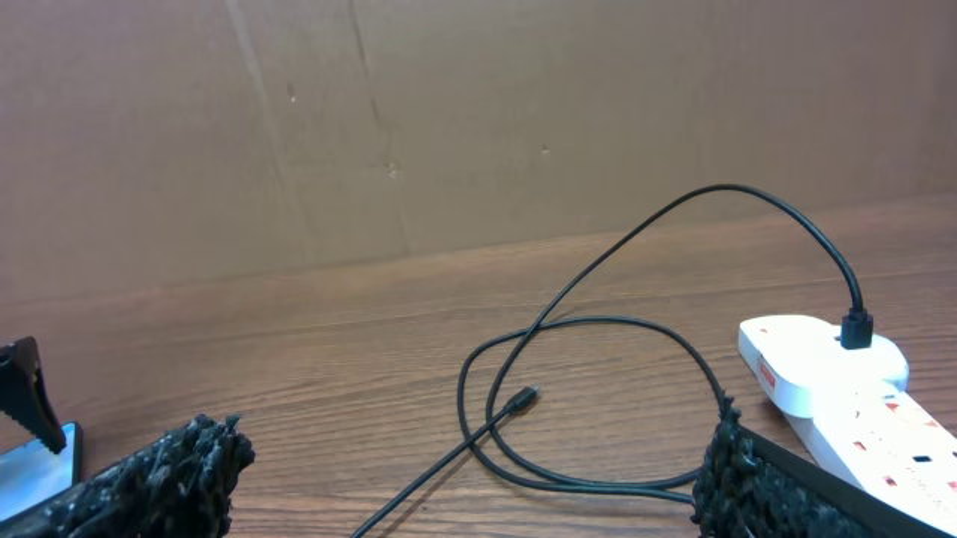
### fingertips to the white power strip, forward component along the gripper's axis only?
12.3 cm

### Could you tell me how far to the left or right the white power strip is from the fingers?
Right: 21.4 cm

